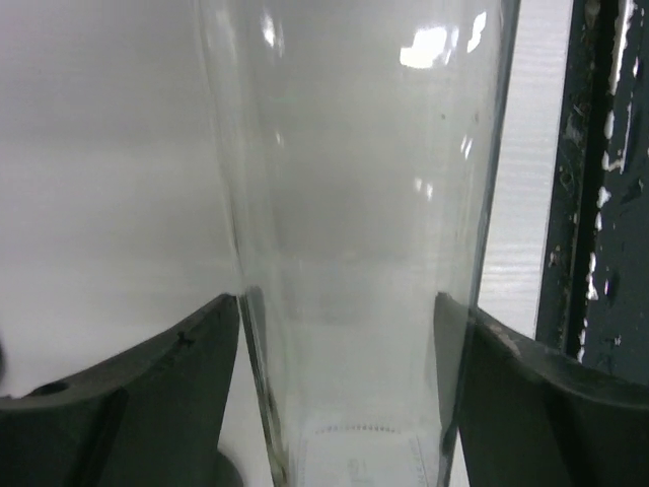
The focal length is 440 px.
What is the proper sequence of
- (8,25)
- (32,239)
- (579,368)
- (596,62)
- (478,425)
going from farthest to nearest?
(32,239)
(8,25)
(596,62)
(478,425)
(579,368)

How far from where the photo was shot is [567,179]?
0.210 meters

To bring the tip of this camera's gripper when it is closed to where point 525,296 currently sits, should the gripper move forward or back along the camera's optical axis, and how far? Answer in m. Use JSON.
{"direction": "forward", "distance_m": 0.075}

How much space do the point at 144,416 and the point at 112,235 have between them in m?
0.183

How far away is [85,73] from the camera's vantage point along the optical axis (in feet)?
0.724

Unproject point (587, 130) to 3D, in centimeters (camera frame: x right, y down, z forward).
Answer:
(12.6, -5.4, 20.3)

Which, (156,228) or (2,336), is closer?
(156,228)

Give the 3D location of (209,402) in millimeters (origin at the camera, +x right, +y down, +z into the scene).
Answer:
(-30, 42, 117)

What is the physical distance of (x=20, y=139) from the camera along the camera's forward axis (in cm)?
23.2

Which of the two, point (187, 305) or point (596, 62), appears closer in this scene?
point (596, 62)

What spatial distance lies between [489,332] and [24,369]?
27.7 cm

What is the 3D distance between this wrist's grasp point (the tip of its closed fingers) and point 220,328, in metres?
0.042

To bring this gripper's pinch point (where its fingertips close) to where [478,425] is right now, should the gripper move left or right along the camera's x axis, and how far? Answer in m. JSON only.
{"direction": "right", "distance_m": 0.034}

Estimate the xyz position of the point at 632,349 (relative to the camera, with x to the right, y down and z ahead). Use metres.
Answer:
(0.163, 0.056, 0.223)

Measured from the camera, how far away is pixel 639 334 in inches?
8.67

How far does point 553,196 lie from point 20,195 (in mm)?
278

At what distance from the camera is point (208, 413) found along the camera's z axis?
11.5 cm

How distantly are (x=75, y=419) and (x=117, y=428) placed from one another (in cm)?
1.2

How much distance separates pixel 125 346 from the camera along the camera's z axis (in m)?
0.255

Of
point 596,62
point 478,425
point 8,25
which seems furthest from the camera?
point 8,25

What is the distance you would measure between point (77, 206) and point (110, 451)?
0.662ft

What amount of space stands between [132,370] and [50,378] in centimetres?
22.8

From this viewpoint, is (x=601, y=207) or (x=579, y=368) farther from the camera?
(x=601, y=207)

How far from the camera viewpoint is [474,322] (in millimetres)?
110

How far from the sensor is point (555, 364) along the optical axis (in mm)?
83

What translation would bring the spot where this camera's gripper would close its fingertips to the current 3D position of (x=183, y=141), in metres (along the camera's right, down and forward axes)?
(-0.076, -0.070, 0.074)

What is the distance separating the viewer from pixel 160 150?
22.6 cm
